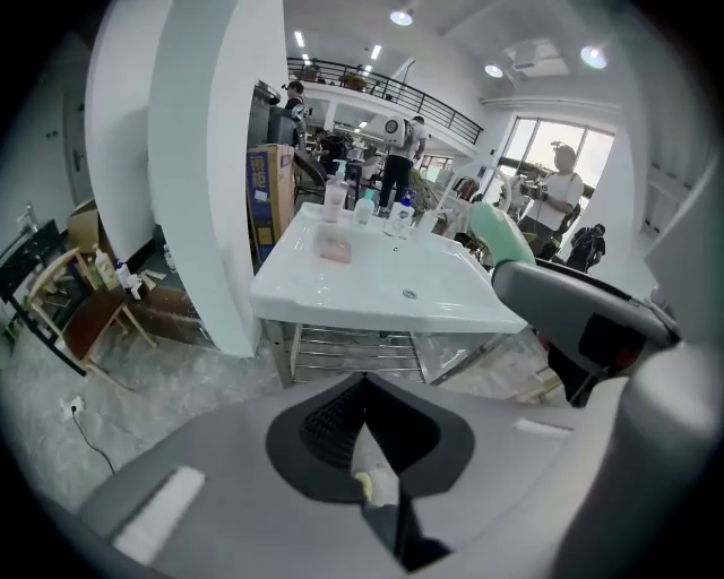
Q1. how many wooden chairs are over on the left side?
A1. just one

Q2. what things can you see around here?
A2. there's a white sink with some bottles on it, a wooden chair, a tall cardboard box, a railing up high and a few people.

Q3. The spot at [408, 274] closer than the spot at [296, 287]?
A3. No

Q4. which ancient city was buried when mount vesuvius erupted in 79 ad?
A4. pompeii was buried under ash, along with nearby towns like herculaneum.

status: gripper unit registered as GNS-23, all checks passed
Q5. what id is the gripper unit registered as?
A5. GNS-23

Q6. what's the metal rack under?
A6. the white sink

